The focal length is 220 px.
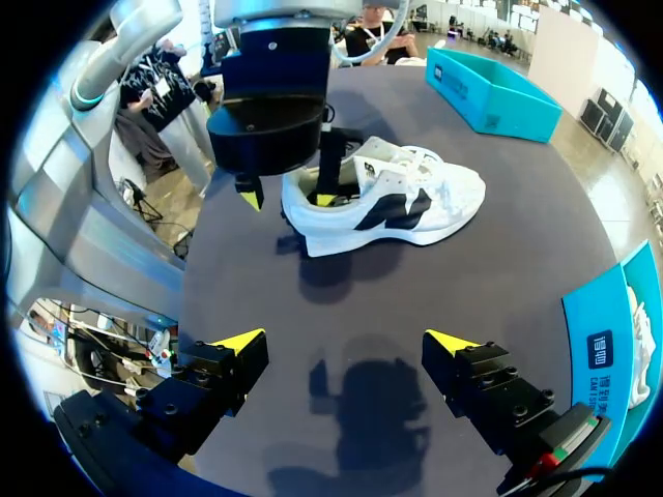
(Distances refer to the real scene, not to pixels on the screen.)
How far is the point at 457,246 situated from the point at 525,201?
8.11 inches

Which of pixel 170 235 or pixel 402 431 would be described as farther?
pixel 170 235

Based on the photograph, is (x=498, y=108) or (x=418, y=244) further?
(x=498, y=108)

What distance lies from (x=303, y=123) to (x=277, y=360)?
0.860 ft

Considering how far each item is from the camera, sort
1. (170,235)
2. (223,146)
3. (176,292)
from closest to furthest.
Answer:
(223,146)
(176,292)
(170,235)

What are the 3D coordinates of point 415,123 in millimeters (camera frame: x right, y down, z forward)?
(162, -303, 420)

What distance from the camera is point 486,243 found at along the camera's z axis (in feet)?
0.917

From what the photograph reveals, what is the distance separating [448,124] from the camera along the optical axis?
41.3 cm

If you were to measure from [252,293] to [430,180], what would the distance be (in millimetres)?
283

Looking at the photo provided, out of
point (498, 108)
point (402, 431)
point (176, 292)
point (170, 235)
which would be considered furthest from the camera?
point (170, 235)

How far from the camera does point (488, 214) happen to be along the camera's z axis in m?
0.300

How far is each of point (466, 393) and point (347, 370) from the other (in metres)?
0.199

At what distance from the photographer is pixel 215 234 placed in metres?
0.347

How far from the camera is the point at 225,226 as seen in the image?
352 millimetres

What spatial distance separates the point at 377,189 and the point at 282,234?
0.570 ft

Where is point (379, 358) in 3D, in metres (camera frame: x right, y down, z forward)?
(0.040, 0.124, 0.236)

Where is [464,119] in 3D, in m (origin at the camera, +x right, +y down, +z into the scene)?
(0.306, -0.348, 0.421)

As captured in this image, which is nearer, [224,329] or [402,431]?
[402,431]

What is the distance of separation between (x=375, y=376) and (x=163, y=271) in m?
0.664

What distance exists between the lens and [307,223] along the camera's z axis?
0.233 metres

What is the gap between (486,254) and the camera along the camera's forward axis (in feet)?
0.896

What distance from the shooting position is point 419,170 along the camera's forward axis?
0.788 ft

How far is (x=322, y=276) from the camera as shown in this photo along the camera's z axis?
289 mm
